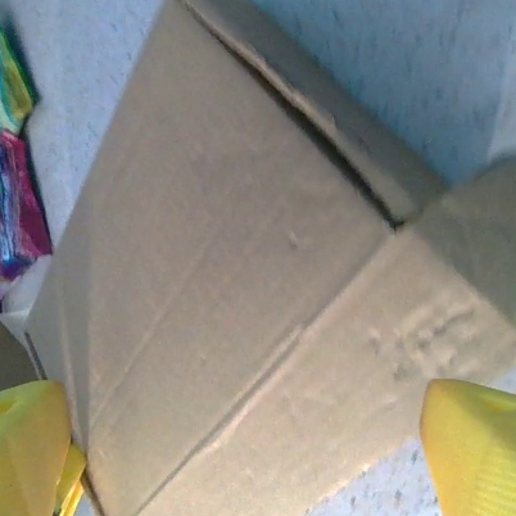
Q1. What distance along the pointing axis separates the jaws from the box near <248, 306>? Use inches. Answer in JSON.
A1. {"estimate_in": 3.9}

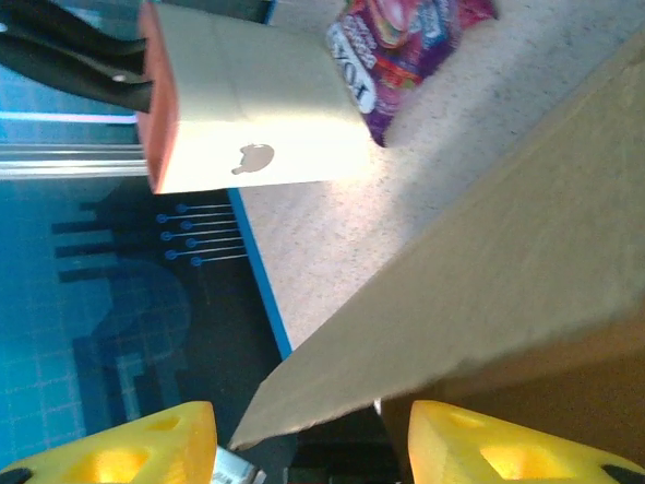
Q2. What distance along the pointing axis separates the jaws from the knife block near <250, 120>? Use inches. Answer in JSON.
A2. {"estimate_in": 12.1}

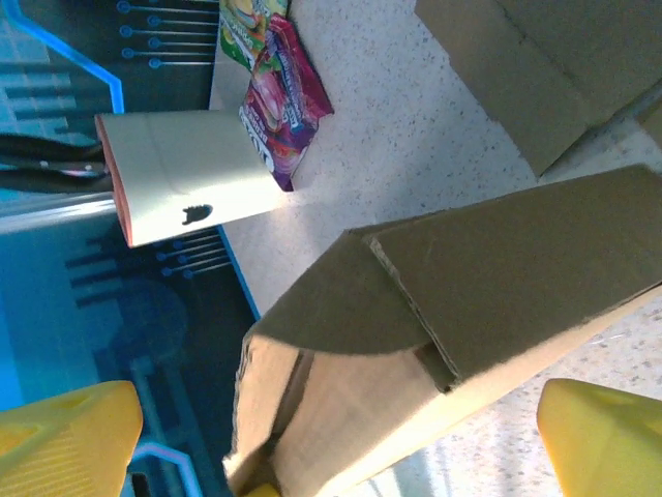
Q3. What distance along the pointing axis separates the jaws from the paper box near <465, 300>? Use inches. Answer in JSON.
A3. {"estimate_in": 1.0}

